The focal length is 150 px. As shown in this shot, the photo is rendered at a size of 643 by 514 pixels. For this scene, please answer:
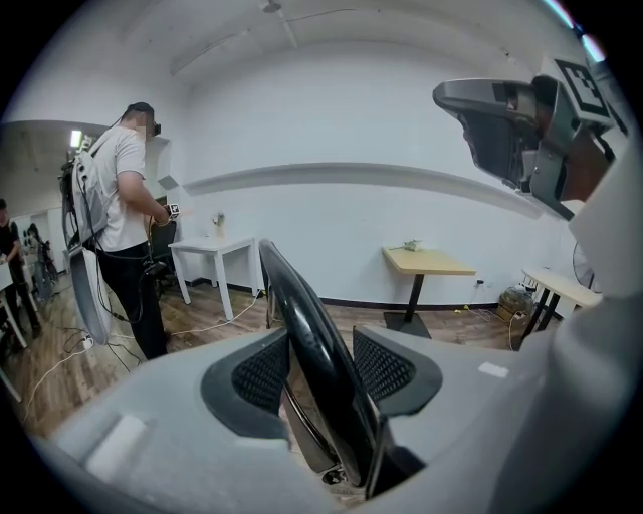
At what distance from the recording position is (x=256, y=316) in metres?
1.48

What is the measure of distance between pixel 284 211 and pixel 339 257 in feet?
2.51

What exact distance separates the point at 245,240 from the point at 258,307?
0.79 metres

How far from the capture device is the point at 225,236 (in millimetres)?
1743

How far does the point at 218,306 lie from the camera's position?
1567 millimetres

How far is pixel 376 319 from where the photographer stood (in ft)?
4.86

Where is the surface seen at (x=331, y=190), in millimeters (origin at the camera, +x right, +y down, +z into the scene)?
(102, -644, 1437)

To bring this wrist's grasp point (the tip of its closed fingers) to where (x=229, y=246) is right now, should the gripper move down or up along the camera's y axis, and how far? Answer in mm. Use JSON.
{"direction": "up", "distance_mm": 134}

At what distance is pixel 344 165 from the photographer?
1.29 metres

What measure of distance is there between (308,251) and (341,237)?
38.0 cm

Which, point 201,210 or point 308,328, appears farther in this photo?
point 201,210

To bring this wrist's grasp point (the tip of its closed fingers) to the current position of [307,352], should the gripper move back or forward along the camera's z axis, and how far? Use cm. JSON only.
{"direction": "back", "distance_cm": 2.0}

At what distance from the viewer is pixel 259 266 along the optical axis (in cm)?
181.9

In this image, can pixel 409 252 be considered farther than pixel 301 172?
No

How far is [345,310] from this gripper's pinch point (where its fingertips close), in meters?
1.67

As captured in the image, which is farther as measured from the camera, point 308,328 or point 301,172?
point 301,172

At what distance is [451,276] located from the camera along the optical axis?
140.6 centimetres

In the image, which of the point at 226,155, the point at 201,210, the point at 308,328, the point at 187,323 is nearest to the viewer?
the point at 308,328

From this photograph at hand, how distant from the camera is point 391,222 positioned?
1406mm

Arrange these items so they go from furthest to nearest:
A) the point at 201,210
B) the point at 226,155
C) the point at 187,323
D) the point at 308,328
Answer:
the point at 201,210
the point at 226,155
the point at 187,323
the point at 308,328

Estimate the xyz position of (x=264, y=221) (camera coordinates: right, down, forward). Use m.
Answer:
(-0.636, -0.382, 1.647)

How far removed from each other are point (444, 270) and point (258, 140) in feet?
6.61

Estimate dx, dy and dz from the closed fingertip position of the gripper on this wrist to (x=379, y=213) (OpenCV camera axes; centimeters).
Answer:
(56.5, -46.2, 129.6)

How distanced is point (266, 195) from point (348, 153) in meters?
0.95

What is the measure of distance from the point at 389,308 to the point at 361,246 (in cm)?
81.5

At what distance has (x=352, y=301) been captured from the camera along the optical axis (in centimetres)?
169.6

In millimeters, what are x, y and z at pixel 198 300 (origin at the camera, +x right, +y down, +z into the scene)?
(-1597, 600, 1626)
